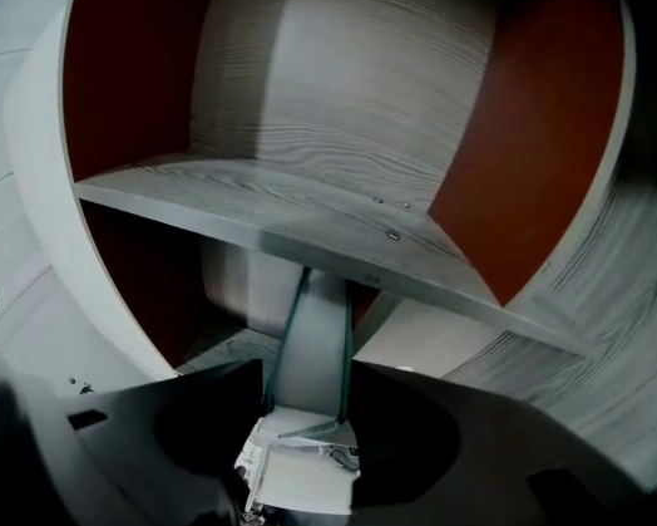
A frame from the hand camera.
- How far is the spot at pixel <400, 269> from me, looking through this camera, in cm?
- Approximately 7.2 cm.
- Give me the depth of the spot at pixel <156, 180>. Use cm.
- Somewhere near 7.9 cm.
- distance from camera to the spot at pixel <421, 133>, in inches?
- The spot at pixel <421, 133> sits about 5.5 in away.
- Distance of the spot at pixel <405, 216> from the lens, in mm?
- Around 143 mm.
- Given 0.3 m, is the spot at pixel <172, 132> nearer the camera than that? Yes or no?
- Yes
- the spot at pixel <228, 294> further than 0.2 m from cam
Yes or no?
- Yes
